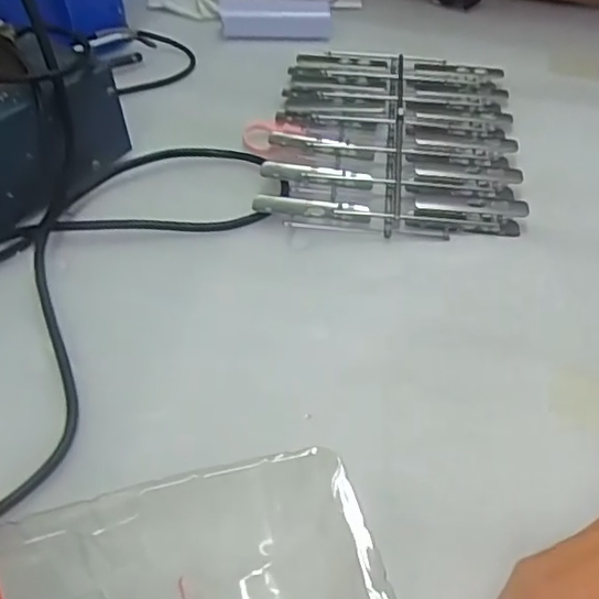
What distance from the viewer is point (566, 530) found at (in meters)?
0.283

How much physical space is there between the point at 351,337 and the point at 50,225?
20.3cm

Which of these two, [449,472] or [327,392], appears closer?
[449,472]

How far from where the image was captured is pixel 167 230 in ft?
1.433

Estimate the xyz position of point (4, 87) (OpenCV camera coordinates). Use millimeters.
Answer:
(-170, -122, 420)

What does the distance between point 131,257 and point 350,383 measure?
0.169m

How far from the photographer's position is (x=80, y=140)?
0.463m

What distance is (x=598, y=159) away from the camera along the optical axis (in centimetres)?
48.2

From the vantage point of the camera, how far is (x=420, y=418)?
1.086 feet

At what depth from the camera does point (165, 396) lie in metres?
0.348

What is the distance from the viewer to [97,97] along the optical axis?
18.16 inches

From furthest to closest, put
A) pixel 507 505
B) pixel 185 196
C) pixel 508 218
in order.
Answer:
pixel 185 196, pixel 508 218, pixel 507 505

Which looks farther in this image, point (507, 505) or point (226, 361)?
point (226, 361)

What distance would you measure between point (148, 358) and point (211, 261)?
3.10 inches

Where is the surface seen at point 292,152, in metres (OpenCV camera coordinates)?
(-0.003, -0.105, 0.482)

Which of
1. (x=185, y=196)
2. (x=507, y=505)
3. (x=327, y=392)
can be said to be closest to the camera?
(x=507, y=505)

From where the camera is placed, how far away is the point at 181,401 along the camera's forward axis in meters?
0.346

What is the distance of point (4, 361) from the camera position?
1.206 ft

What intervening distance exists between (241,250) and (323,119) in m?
0.150

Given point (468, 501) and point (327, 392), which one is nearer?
point (468, 501)

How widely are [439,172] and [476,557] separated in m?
0.280

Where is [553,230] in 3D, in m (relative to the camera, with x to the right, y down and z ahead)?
(0.178, -0.048, 0.438)

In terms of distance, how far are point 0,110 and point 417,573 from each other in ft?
1.147
